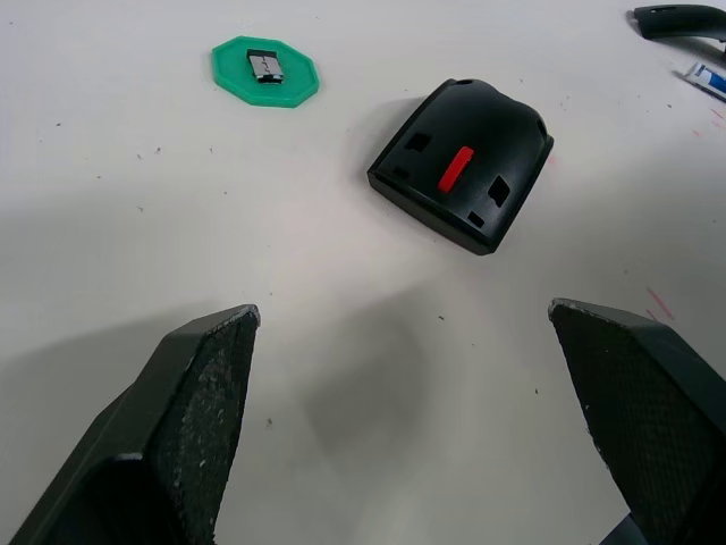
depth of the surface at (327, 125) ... 18.9cm
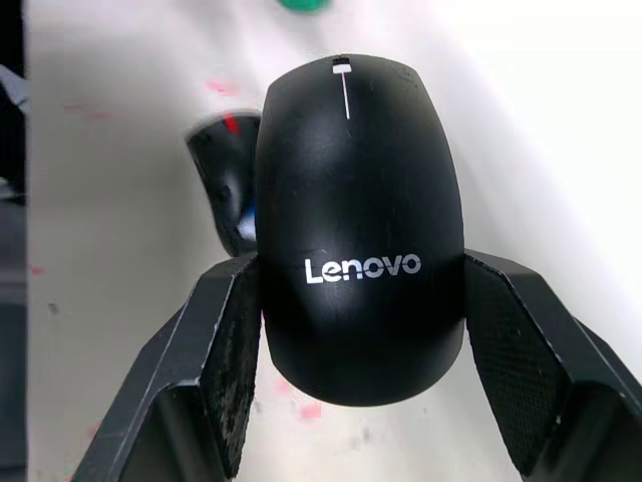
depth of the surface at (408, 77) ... 11.4cm
